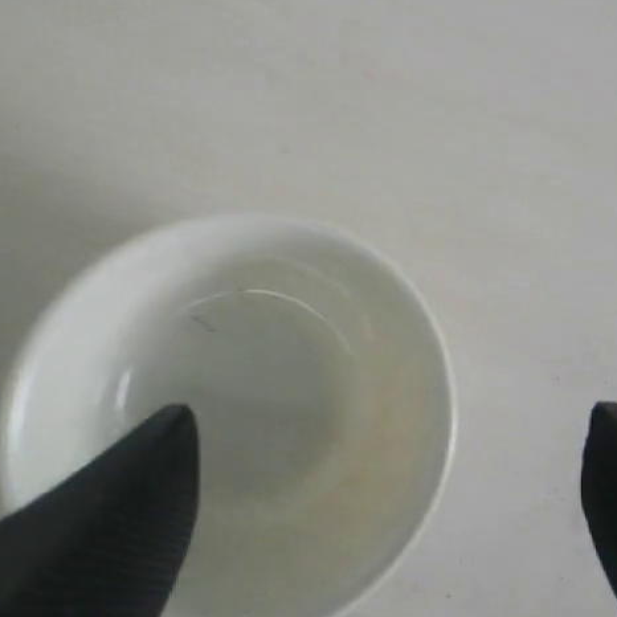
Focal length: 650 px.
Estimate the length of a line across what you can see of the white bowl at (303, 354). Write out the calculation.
Real size ≈ 12.6 cm
Edges: (67, 291), (415, 535)
Apparent size = √((415 - 67)² + (535 - 291)²) = 425 px
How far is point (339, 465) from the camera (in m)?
0.243
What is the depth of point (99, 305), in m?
0.196
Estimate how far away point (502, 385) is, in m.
0.266
